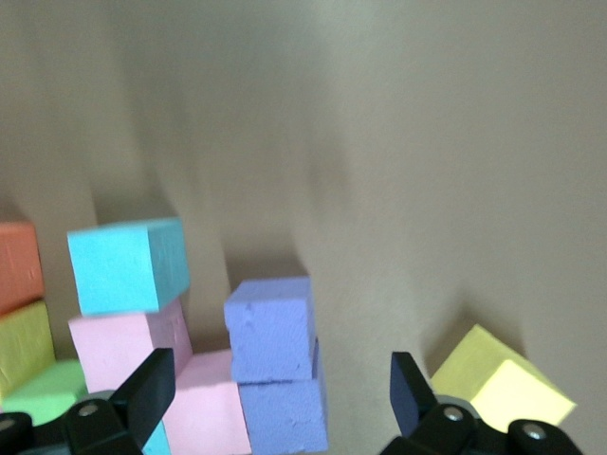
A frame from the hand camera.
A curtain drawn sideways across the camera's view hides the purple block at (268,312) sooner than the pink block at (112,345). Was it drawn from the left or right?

right

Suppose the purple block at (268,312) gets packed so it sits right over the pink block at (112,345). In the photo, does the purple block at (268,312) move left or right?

left

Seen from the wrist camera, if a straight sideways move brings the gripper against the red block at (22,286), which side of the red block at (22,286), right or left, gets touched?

right

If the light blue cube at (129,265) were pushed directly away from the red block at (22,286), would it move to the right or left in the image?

right

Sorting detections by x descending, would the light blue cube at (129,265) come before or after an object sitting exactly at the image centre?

after

